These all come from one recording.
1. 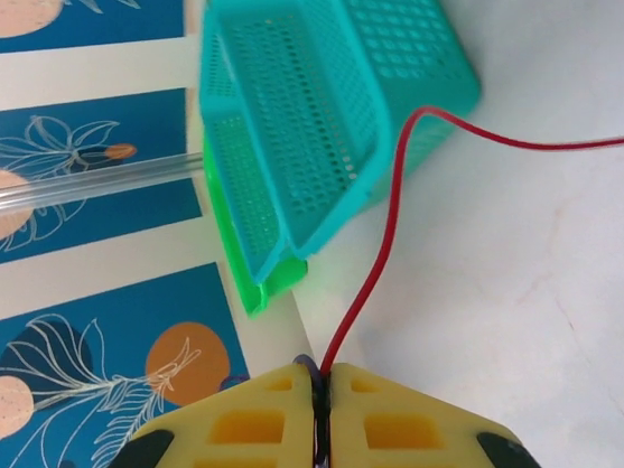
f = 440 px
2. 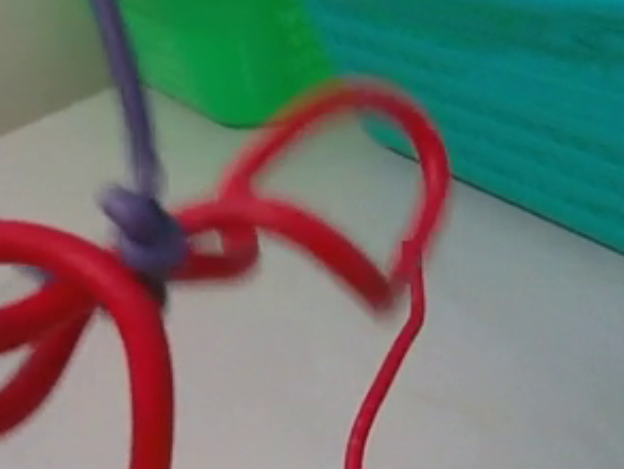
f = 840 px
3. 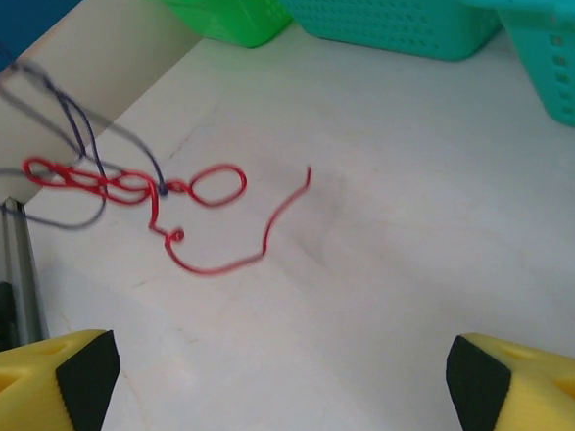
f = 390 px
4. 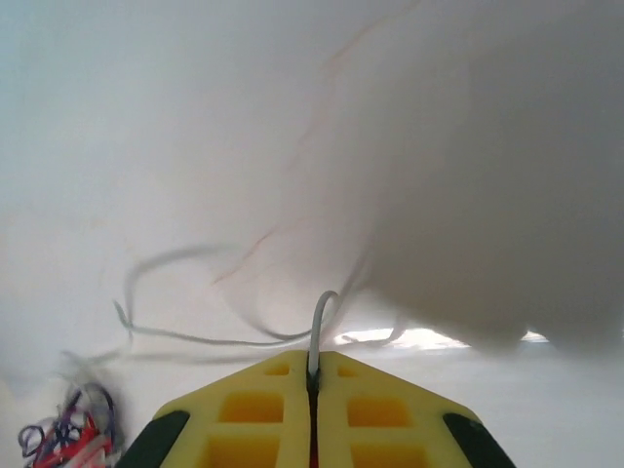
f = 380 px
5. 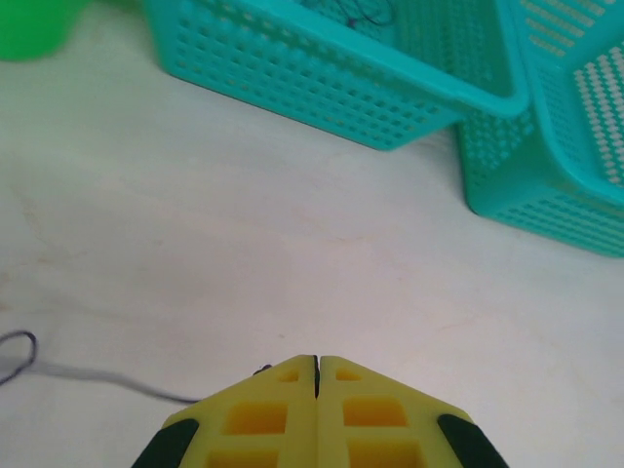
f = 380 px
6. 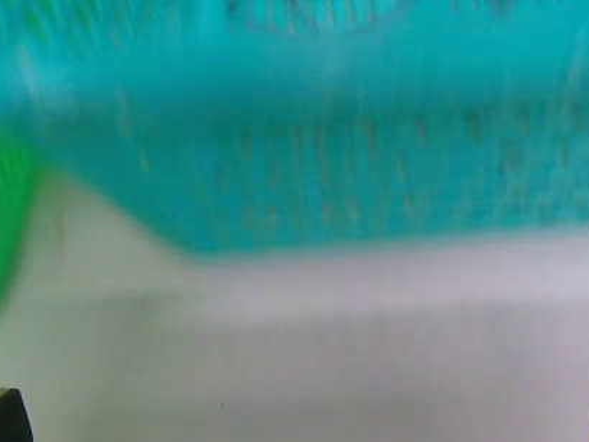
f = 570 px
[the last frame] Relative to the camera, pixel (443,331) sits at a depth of 16.2 cm.
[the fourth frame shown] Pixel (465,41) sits 7.7 cm from the camera.
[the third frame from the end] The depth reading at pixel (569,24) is 6.9 cm.
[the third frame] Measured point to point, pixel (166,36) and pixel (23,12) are 18.6 cm apart.
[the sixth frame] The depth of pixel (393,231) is 15.9 cm.
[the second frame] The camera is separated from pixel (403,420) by 24.6 cm.
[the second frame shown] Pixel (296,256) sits 33.2 cm from the camera.
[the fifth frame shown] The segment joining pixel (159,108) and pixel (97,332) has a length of 14.8 cm.
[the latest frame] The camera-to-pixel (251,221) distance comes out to 14.4 cm.
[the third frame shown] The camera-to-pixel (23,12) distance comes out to 48.3 cm.
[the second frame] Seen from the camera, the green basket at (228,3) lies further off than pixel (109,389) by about 10.1 cm.
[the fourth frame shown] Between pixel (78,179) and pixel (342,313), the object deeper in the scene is pixel (78,179).
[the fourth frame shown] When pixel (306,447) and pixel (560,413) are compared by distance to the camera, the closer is pixel (306,447).
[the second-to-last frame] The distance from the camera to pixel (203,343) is 20.7 cm.
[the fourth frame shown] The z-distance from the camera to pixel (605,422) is 8.7 cm.
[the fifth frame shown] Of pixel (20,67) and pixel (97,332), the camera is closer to pixel (97,332).
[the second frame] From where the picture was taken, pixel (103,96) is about 54.8 cm away.
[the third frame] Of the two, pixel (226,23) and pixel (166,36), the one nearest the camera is pixel (226,23).
